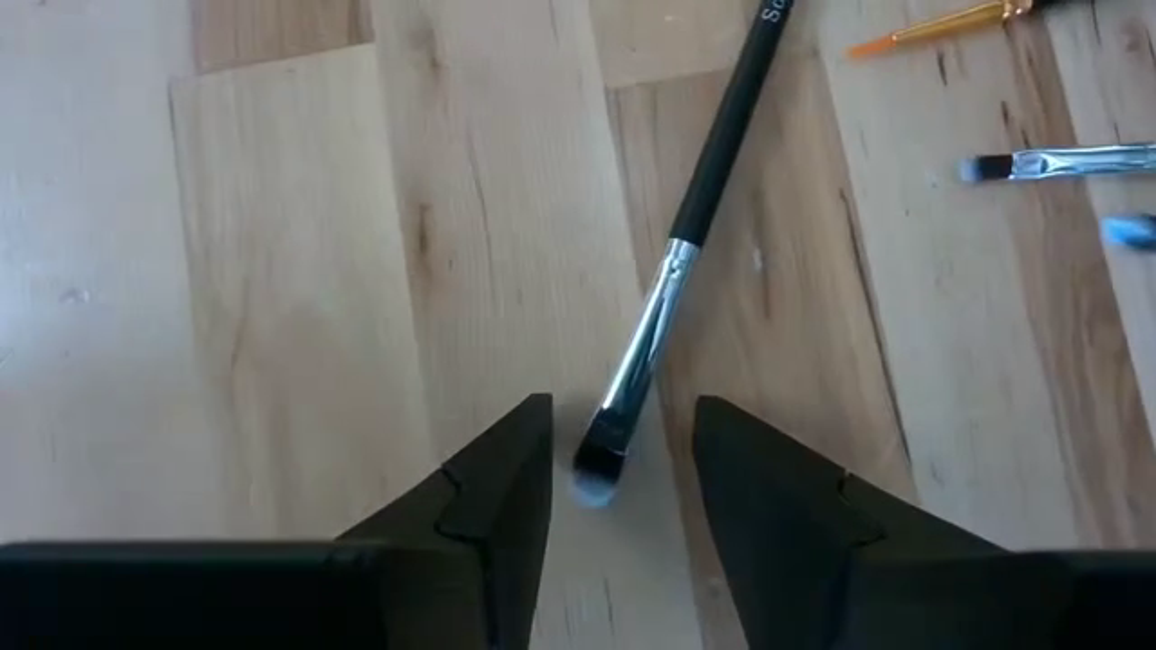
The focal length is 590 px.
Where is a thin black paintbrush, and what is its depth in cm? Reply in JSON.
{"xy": [600, 457], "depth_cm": 10.4}
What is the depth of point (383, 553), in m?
0.04
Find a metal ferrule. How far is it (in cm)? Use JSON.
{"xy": [627, 389], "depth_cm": 10.5}
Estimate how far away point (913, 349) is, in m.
0.11
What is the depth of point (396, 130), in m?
0.11
